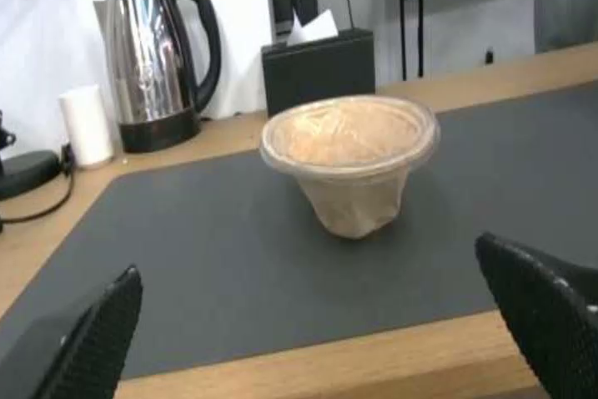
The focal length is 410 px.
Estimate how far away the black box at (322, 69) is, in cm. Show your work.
Physical size ~ 19.6 cm
Opposite edges: (265, 81), (373, 59)
Apparent size = sqrt((373 - 265)**2 + (81 - 59)**2) = 110 px
Distance from the camera = focal length * physical size / apparent size = 410 * 19.6 / 110 = 73.1 cm
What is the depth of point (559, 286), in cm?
8.8
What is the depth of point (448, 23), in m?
2.783
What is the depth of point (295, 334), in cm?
26.8
